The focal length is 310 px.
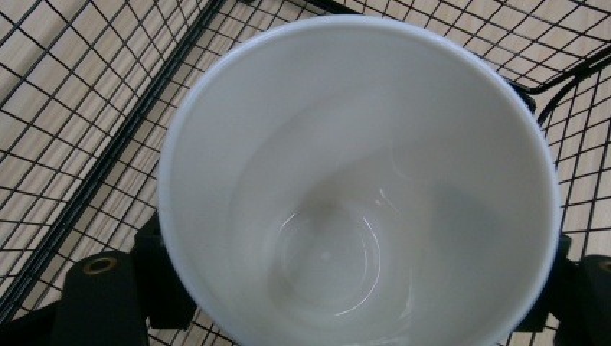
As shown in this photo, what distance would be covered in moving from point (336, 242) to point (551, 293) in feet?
0.220

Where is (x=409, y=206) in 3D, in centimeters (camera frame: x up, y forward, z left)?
(-1.1, 10.1, -3.4)

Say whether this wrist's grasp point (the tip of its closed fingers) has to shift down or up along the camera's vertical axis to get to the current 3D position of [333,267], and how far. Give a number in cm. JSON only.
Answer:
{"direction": "down", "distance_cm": 2.8}

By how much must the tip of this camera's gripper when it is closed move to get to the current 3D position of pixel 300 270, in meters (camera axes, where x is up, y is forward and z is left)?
(-0.029, 0.003, 0.012)

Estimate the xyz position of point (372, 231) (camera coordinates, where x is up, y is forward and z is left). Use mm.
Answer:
(-22, 120, -26)

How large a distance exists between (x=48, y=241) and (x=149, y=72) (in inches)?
3.96

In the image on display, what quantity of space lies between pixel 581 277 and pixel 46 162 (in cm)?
21.9

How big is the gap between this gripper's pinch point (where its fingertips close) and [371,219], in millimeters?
20

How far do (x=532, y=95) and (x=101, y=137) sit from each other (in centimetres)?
25.7

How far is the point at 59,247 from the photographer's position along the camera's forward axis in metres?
0.153

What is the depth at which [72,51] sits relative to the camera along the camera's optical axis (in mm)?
180

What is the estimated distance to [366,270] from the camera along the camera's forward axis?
0.116 m

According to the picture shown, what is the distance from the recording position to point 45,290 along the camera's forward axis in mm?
150

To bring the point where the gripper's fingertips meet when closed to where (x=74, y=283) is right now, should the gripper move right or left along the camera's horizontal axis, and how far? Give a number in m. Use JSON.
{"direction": "left", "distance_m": 0.052}

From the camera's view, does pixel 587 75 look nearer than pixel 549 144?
Yes

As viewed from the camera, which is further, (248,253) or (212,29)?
(212,29)

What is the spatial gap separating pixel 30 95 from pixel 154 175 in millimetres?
85

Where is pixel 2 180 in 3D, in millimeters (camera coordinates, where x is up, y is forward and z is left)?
(-4, 161, 157)

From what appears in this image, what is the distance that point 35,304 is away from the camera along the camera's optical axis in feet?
0.487

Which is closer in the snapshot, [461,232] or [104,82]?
[461,232]

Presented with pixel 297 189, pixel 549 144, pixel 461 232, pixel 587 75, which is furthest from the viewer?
pixel 549 144

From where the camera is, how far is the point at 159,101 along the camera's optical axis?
0.578 feet

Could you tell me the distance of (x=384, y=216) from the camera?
11.5cm

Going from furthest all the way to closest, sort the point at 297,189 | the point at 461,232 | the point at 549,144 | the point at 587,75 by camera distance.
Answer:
1. the point at 549,144
2. the point at 587,75
3. the point at 297,189
4. the point at 461,232

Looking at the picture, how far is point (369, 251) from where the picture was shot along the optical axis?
0.388 ft

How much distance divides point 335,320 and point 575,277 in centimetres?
6.8

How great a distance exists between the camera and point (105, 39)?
184 millimetres
